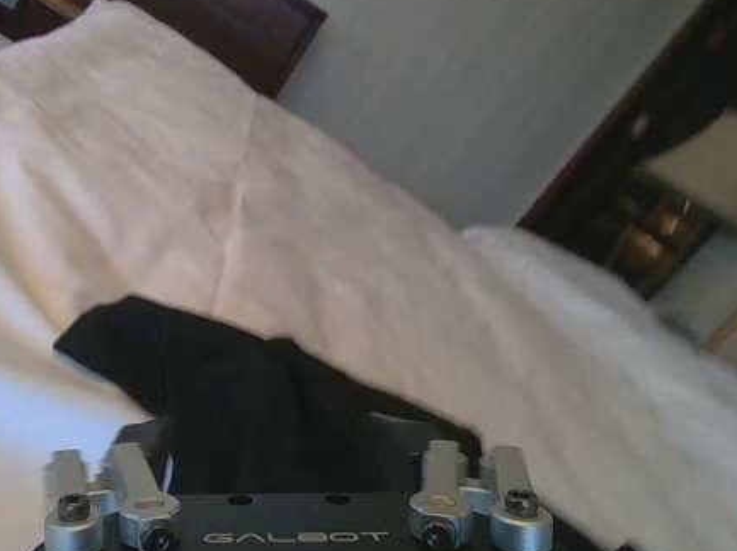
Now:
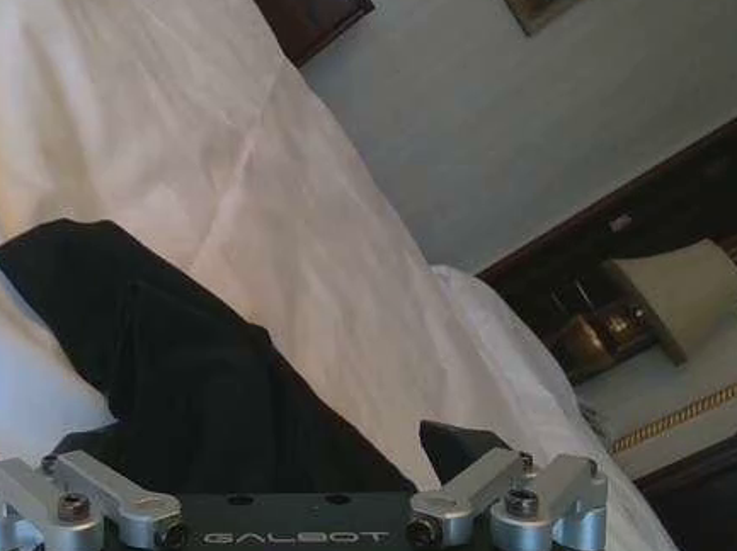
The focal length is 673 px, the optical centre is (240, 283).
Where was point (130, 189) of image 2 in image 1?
[145, 262]
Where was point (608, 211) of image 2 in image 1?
[624, 119]
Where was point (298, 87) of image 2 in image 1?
[276, 116]
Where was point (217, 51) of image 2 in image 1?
[189, 117]
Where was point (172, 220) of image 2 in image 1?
[188, 275]
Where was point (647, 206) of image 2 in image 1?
[660, 100]
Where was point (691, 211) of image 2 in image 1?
[707, 89]
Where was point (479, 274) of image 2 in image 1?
[521, 220]
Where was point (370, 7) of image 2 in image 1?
[323, 16]
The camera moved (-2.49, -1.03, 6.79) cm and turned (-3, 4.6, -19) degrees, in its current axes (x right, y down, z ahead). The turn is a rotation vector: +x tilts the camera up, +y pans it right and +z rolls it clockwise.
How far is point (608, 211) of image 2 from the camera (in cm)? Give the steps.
Same point in image 1: (624, 119)
Lens distortion: small
Without the rotation = (624, 119) rotated by (3, -4.6, 19) degrees = (596, 211)
Parallax in x = 596 - 608 = -12 px
Pixels from centre = 596 - 240 = 356 px
Depth = (focal length · move right - pixels from centre · move ahead) / parallax = (673 · (-2.49) - 356 · 6.79) / (-12) = (-1675.77 - 2417.24) / (-12) = -4093.01 / (-12) = 341.1 cm
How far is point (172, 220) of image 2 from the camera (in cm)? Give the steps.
Same point in image 1: (188, 275)
Lens distortion: small
Without the rotation = (188, 275) rotated by (3, -4.6, 19) degrees = (145, 214)
Parallax in x = 145 - 172 = -27 px
Pixels from centre = 145 - 240 = -95 px
Depth = (focal length · move right - pixels from centre · move ahead) / parallax = (673 · (-2.49) - (-95) · 6.79) / (-27) = (-1675.77 - (-645.05)) / (-27) = -1030.72 / (-27) = 38.2 cm
